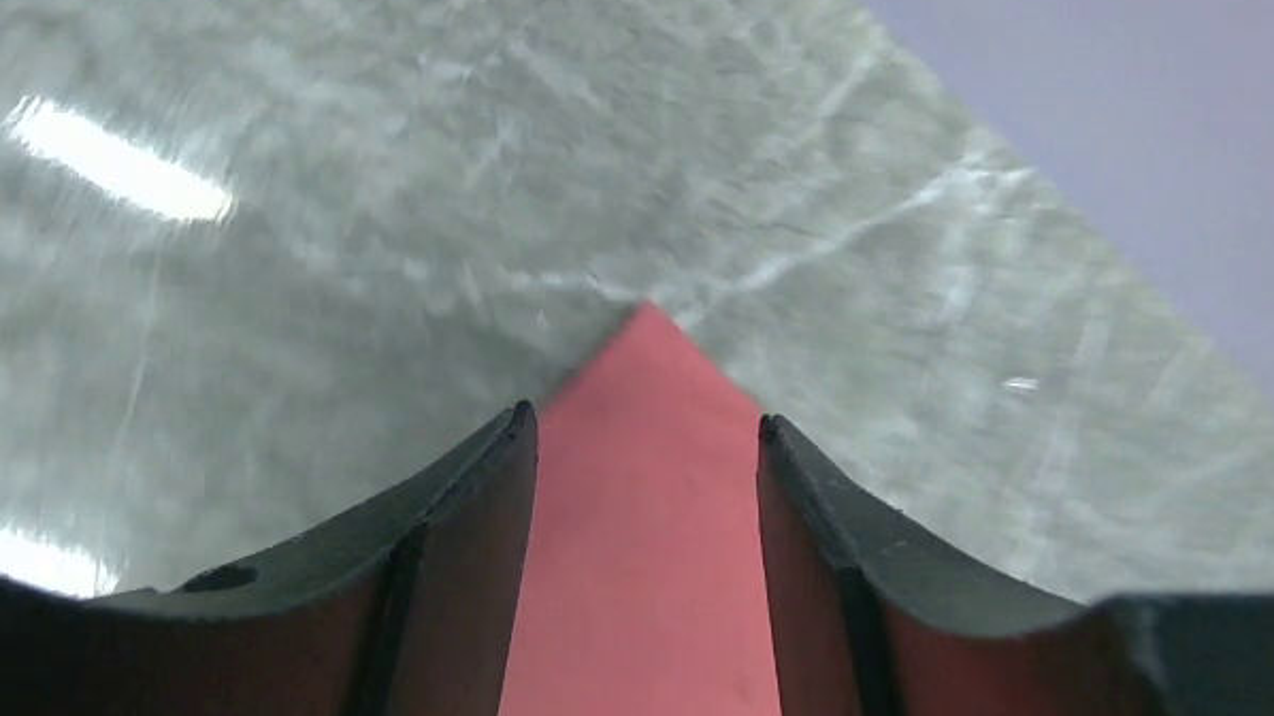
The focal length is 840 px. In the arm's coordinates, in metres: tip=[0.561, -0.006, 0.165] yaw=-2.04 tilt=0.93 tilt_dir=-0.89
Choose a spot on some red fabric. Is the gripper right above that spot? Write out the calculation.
Red fabric: pixel (642, 714)
Going straight down, the gripper lands at: (451, 357)
Error right in the image ≈ 0.074 m
Error up in the image ≈ -0.145 m
Image right, in the arm's axes = (cos(yaw), sin(yaw)) = (cos(-2.04), sin(-2.04)) = (-0.452, -0.892)
Image up, in the arm's axes = (-sin(yaw), cos(yaw)) = (0.892, -0.452)
Move = error right · image right + error up · image up = 0.074 · (-0.452, -0.892) + (-0.145) · (0.892, -0.452) = (-0.163, 0.000) m
Target = tip + move = (0.561, -0.006) + (-0.163, 0.000) = (0.398, -0.006) m
Length of the move = √((-0.163)² + 0.000²) = 0.163 m
Lined up (within 0.02 m)? 0.163 ≥ 0.02, so no
